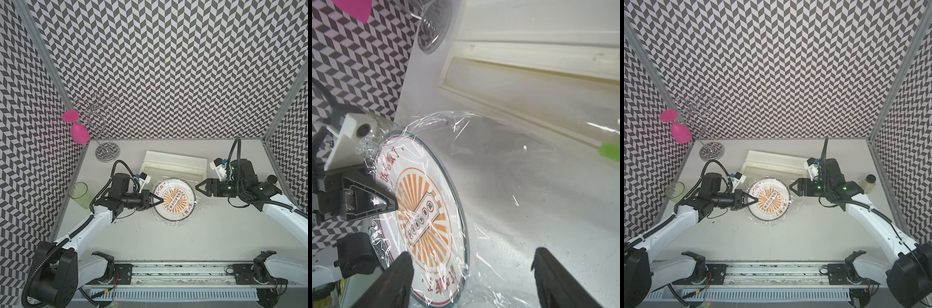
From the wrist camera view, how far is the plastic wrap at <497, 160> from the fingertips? around 0.233 m
